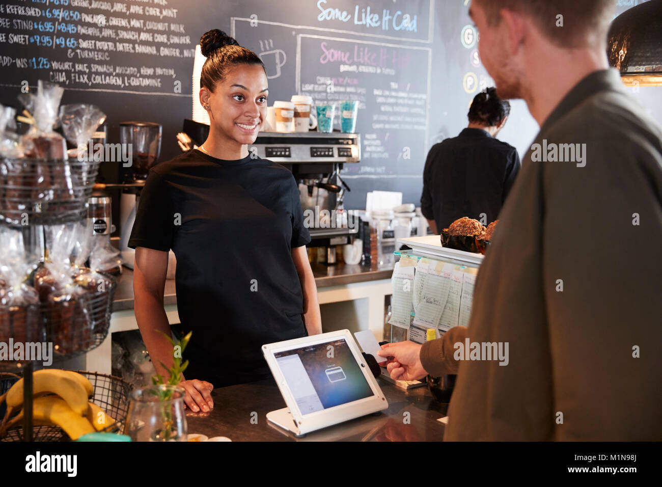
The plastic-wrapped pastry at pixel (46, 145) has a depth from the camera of 155 centimeters.
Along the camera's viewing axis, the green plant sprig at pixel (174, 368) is 171 centimeters out.
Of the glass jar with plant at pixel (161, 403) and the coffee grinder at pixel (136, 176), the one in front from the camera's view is the glass jar with plant.
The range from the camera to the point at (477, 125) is 376 centimeters.
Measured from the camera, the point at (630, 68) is 254 centimeters away.
